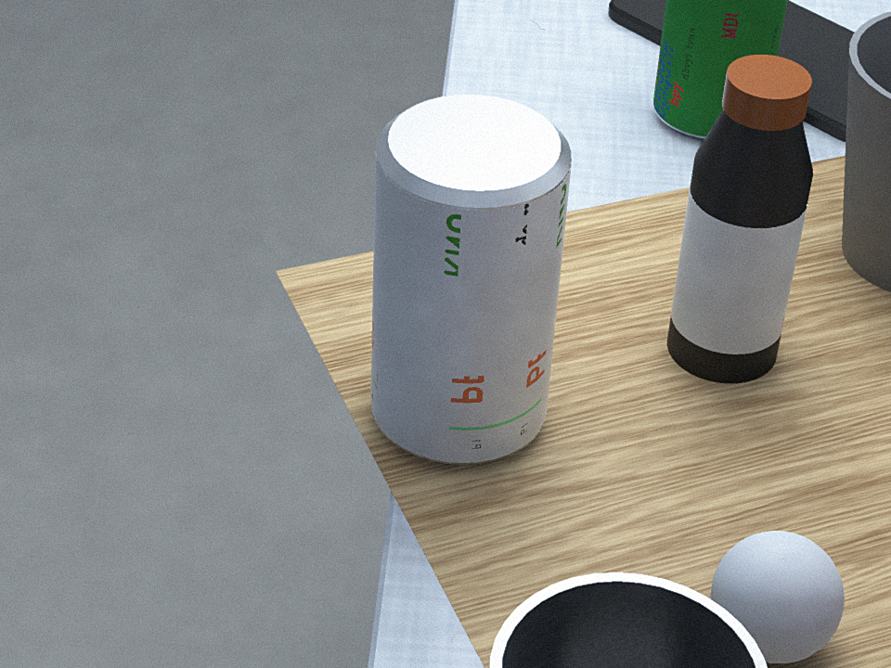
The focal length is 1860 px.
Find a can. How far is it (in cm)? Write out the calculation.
Location: (466, 276)
Edges: (445, 463), (479, 96)
Span in the image = sqrt((479 - 445)^2 + (463 - 96)^2) = 369 px
True span: about 13.2 cm
Distance = focal length * true span / span in the image = 1860 * 13.2 / 369 = 66.5 cm
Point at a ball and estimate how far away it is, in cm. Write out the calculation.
Location: (781, 594)
Edges: (739, 542), (826, 642)
Span in the image = sqrt((826 - 739)^2 + (642 - 542)^2) = 133 px
True span: about 4.1 cm
Distance = focal length * true span / span in the image = 1860 * 4.1 / 133 = 57.3 cm
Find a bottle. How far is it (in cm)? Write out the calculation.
Location: (743, 224)
Edges: (717, 382), (772, 55)
Span in the image = sqrt((772 - 717)^2 + (382 - 55)^2) = 332 px
True span: about 13.0 cm
Distance = focal length * true span / span in the image = 1860 * 13.0 / 332 = 72.8 cm
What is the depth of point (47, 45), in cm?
220.1
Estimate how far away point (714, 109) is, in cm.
83.8
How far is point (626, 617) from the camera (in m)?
0.522
